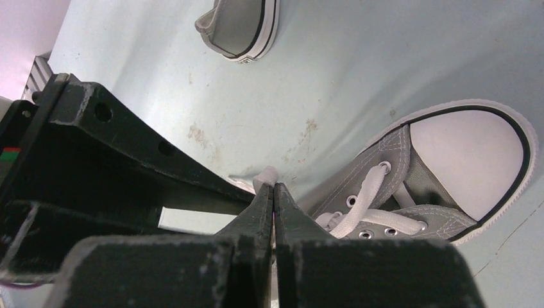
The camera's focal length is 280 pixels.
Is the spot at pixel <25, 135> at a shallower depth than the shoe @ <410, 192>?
Yes.

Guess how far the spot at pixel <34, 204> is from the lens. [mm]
86 millimetres.

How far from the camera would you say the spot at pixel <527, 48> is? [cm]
18.0 centimetres.

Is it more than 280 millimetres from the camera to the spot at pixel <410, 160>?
No.

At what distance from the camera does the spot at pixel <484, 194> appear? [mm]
161 millimetres.

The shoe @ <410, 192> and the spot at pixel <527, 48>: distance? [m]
0.123 metres.

